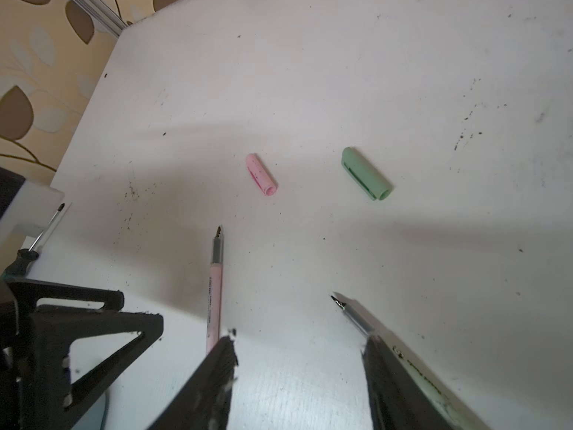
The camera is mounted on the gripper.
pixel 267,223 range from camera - 26.2 cm
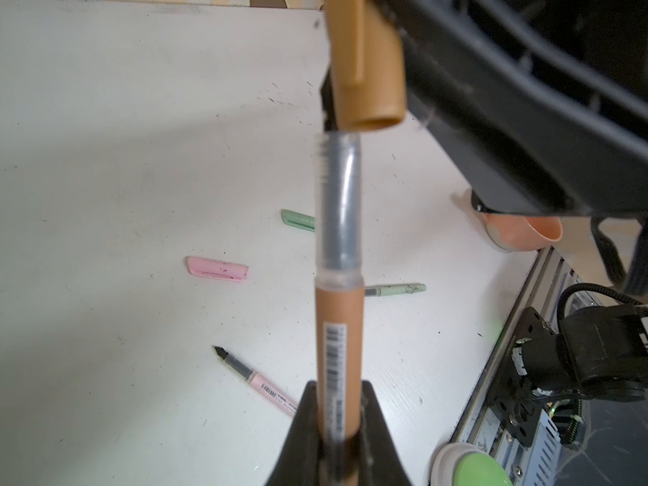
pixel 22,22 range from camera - 34.1 cm
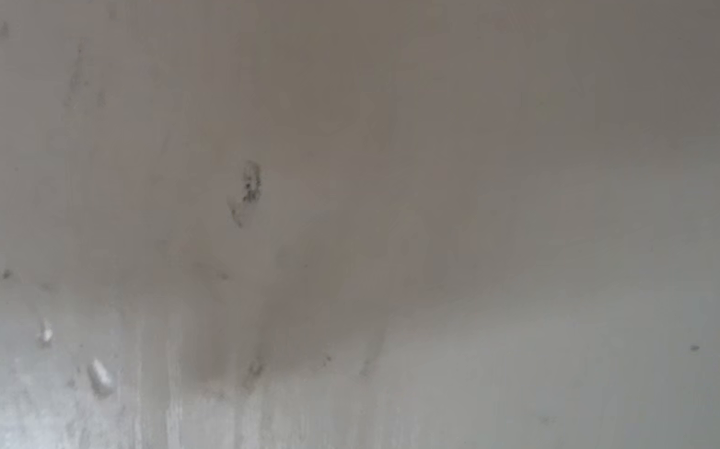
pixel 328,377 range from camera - 12.3 cm
